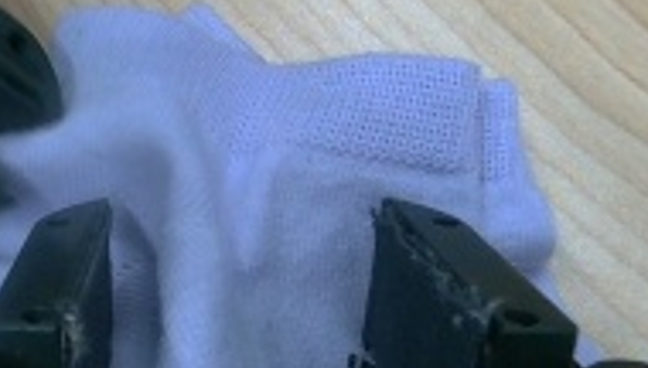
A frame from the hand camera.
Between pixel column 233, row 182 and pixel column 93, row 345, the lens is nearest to pixel column 93, row 345.
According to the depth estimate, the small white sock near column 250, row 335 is 9 cm from the camera.
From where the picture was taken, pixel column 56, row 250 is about 8 cm away.
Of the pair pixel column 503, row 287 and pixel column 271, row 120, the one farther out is pixel column 271, row 120.
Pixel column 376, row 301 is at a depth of 9 cm.
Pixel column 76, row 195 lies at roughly 9 cm from the camera.
